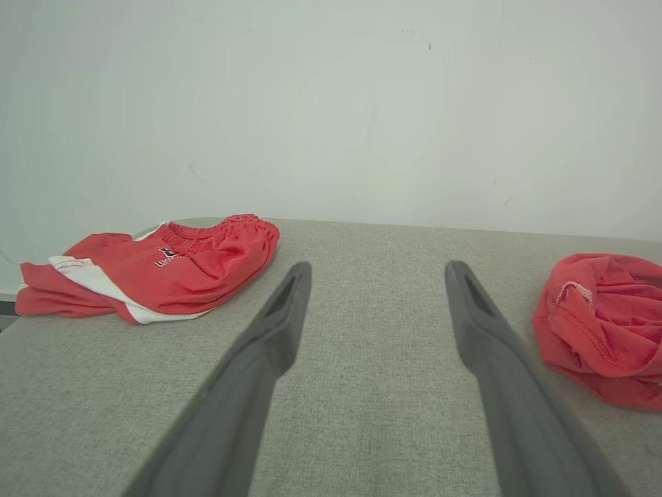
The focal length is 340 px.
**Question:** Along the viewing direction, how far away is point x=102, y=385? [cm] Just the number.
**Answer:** 24.4

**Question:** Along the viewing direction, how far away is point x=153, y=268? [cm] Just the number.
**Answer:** 32.7

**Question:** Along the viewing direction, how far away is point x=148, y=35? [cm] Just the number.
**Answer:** 56.6

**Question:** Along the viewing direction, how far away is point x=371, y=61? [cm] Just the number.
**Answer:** 53.9

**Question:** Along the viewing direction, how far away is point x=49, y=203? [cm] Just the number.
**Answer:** 70.6

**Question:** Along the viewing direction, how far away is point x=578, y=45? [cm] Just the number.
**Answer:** 48.8

